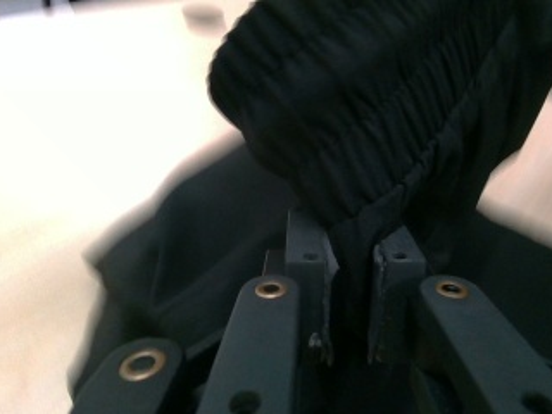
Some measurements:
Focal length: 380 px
Checking: how far is the spot at (373, 316) from my camera right now? Round it.
Answer:
About 3 inches.
Which is closer to where the photo was taken from, the spot at (116, 340) or the spot at (318, 161)?
Answer:
The spot at (318, 161).
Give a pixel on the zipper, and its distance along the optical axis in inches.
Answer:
No zipper in view.
